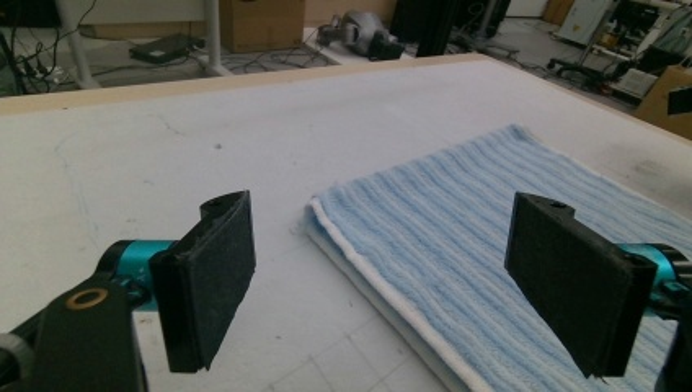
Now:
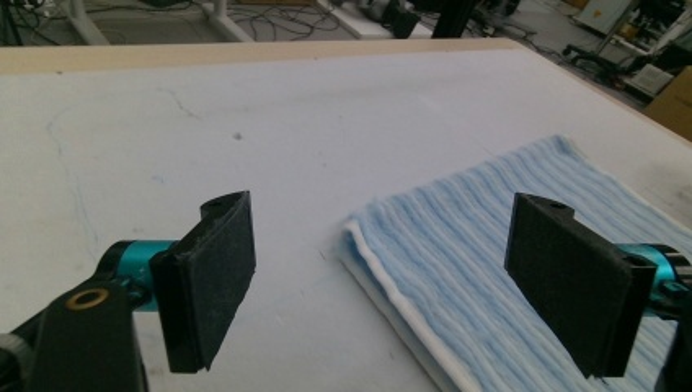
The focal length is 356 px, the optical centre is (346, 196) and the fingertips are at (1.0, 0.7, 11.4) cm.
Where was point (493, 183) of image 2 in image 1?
[448, 166]
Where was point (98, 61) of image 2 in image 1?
[98, 98]
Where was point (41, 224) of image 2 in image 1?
[51, 220]
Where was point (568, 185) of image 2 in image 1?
[522, 164]
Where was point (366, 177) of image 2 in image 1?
[330, 167]
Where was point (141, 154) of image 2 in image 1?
[134, 165]
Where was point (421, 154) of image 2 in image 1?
[382, 147]
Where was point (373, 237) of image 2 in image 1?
[334, 212]
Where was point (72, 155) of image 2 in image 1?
[76, 169]
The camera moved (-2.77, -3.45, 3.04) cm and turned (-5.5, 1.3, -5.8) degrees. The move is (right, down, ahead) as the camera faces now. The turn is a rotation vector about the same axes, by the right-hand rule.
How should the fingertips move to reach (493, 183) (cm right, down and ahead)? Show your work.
In image 1: (448, 166)
Lens distortion: small
Without the rotation = (448, 166) rotated by (5.5, -1.3, 5.8) degrees = (445, 142)
Disparity in x = 445 - 493 = -48 px
Pixels from centre = 445 - 346 = 99 px
Depth = (focal length * move right - pixels from centre * move ahead) / disparity = (356 * (-2.77) - 99 * 3.04) / (-48) = (-986.12 - 300.96) / (-48) = -1287.08 / (-48) = 26.8 cm
Right of the camera = (x - centre x) * depth / focal length = (493 - 346) * 26.8 / 356 = 11.1 cm
Down from the camera = (y - centre y) * depth / focal length = (183 - 196) * 26.8 / 356 = -1.0 cm
Offset = (right, down, depth) - fingertips = (11.1, -1.0, 26.8) - (1.0, 0.7, 11.4) = (10.1, -1.7, 15.4) cm
Is that point where the fingertips would close? no
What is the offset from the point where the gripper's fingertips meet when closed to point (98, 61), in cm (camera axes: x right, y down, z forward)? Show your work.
In image 1: (98, 98)
Lens distortion: small
Without the rotation = (98, 98) rotated by (5.5, -1.3, 5.8) degrees = (90, 32)
Disparity in y = 32 - 61 = -29 px
Pixels from centre = 32 - 196 = -164 px
Depth = (focal length * move down - pixels from centre * move ahead) / disparity = (356 * (-3.45) - (-164) * 3.04) / (-29) = (-1228.2 - (-498.56)) / (-29) = -729.64 / (-29) = 25.2 cm
Right of the camera ~ -17.8 cm
Down from the camera ~ -9.7 cm
Offset = (right, down, depth) - fingertips = (-17.8, -9.7, 25.2) - (1.0, 0.7, 11.4) = (-18.8, -10.4, 13.8) cm
Is that point where the fingertips would close? no
